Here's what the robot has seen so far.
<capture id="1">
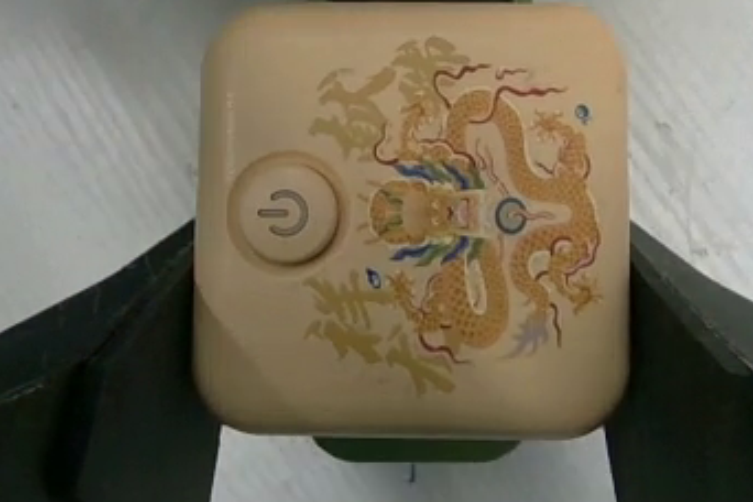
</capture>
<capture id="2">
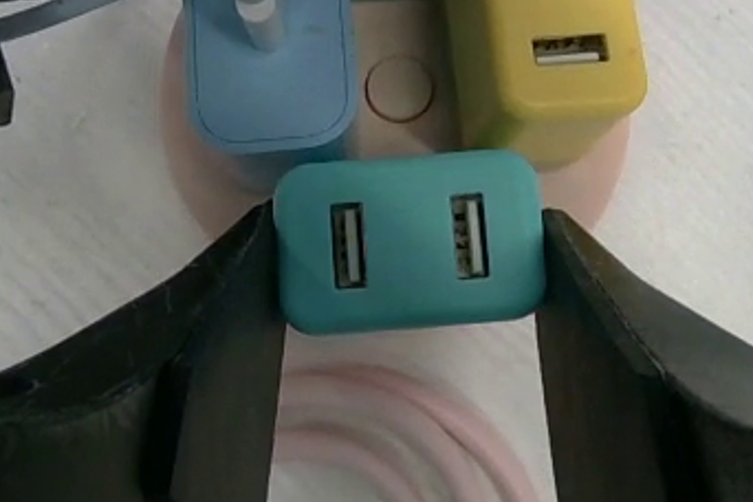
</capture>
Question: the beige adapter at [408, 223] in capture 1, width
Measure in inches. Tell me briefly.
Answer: Best guess: 2.2 inches.

